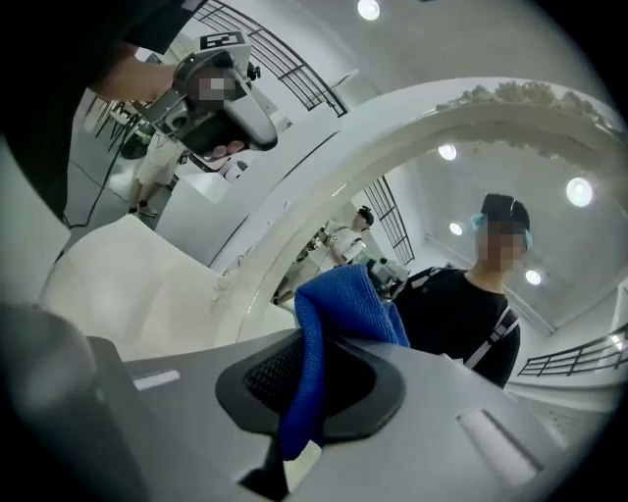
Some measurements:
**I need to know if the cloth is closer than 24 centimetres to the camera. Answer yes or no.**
yes

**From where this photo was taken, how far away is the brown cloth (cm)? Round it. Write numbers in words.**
not in frame

